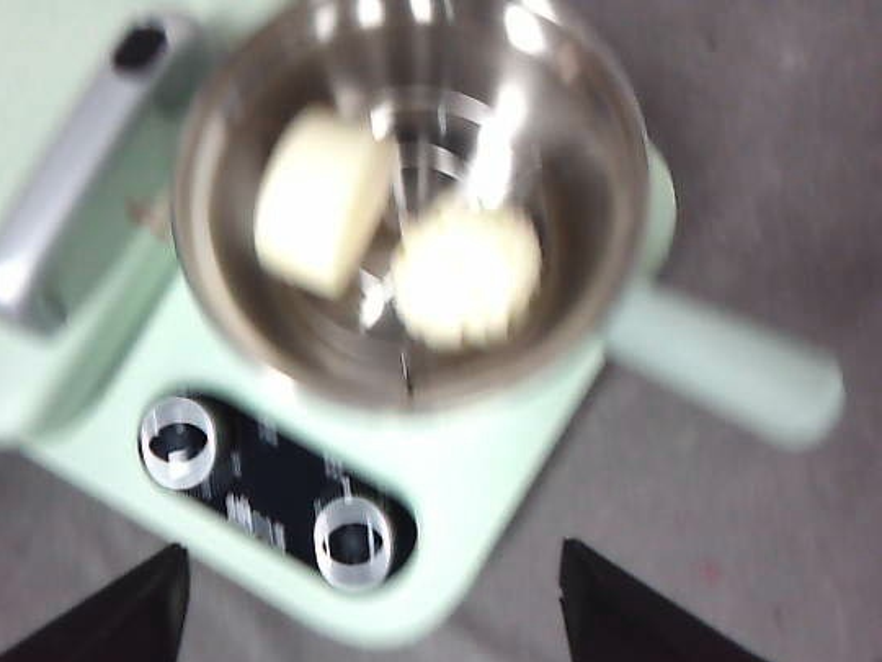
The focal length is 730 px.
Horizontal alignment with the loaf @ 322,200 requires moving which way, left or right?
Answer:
Pretty sure it's left.
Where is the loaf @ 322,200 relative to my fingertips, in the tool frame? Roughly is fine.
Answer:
Go 2 cm left, 4 cm up and 16 cm forward.
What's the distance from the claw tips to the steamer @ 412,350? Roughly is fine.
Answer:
15 cm, roughly.
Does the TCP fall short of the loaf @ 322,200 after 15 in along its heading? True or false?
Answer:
False.
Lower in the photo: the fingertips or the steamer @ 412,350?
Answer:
The fingertips are lower in the photo.
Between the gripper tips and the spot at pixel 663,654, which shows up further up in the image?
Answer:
In the image, the gripper tips appear further up.
